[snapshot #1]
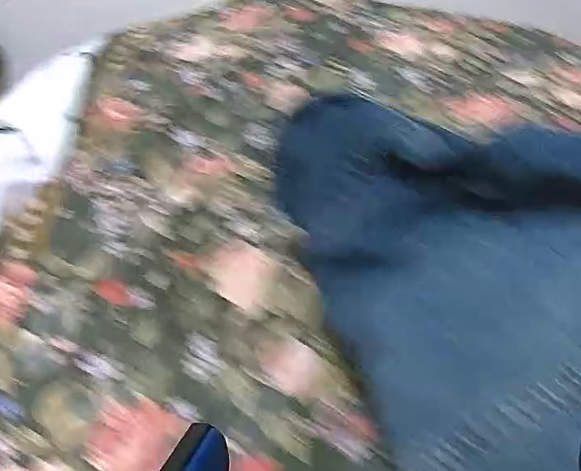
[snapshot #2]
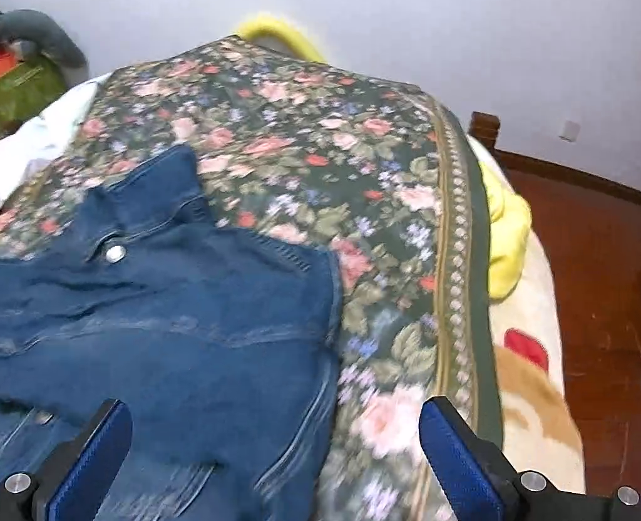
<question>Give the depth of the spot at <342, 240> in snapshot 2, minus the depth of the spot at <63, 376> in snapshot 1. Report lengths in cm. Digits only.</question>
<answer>8.5</answer>
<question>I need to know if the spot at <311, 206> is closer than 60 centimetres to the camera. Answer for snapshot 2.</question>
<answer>yes</answer>
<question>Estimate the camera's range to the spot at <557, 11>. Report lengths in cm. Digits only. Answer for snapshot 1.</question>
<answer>127.0</answer>
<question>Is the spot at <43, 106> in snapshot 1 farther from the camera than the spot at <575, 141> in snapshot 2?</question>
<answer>no</answer>
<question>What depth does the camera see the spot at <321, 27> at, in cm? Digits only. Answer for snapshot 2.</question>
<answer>124.9</answer>
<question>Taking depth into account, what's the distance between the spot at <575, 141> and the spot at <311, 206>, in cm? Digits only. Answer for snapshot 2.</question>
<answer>158.5</answer>
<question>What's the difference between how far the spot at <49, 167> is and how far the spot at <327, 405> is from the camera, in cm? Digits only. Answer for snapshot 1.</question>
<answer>25.6</answer>
